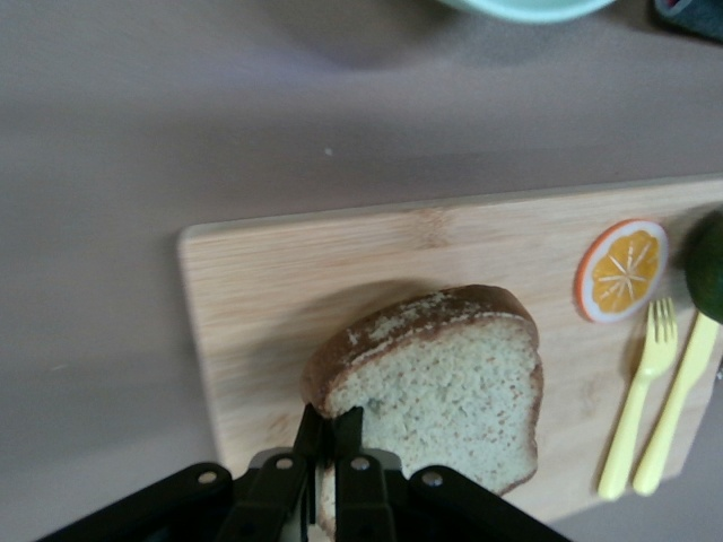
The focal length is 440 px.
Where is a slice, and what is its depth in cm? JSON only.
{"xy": [621, 270], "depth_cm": 22.5}
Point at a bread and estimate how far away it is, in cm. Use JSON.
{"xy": [441, 367], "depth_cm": 15.8}
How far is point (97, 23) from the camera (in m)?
0.136
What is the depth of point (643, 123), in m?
0.217
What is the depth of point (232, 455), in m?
0.199
